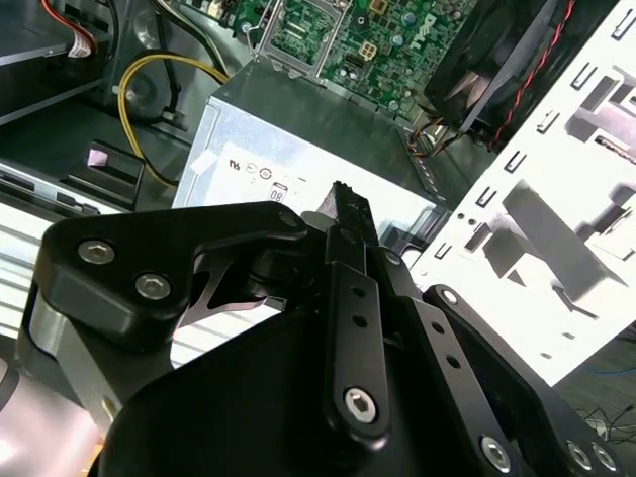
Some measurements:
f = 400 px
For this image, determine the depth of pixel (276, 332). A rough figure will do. 8 centimeters
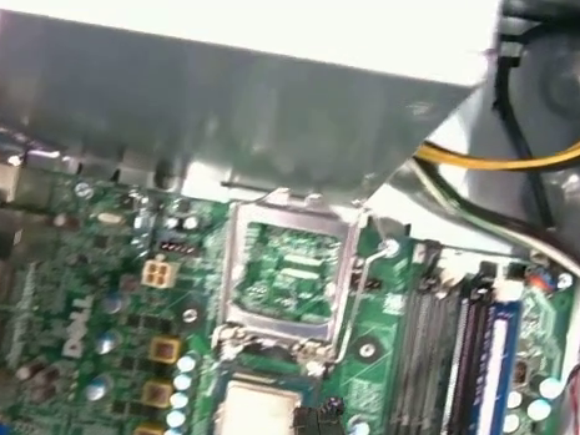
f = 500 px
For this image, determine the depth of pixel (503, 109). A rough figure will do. 22 centimeters
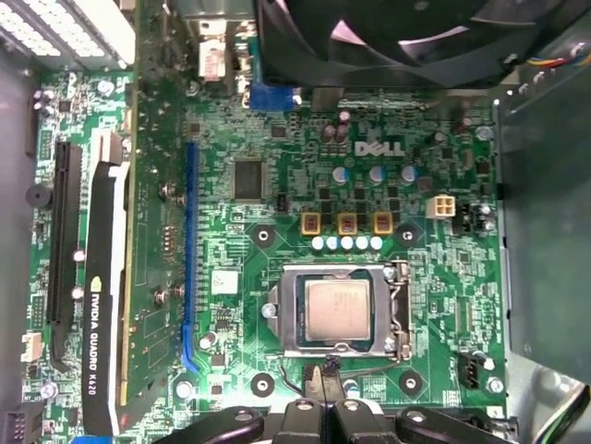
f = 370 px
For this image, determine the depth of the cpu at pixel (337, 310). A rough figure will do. 18 centimeters
